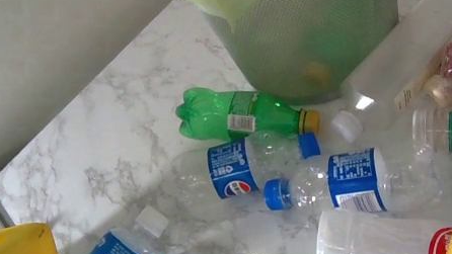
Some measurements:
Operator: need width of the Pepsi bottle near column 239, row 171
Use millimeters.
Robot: About 53 millimeters
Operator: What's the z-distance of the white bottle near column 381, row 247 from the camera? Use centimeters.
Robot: About 29.5 centimeters
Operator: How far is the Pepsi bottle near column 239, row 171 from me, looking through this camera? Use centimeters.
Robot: About 39.6 centimeters
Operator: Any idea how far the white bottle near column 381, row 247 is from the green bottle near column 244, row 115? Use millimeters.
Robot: About 194 millimeters
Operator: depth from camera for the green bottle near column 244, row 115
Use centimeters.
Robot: About 43.3 centimeters
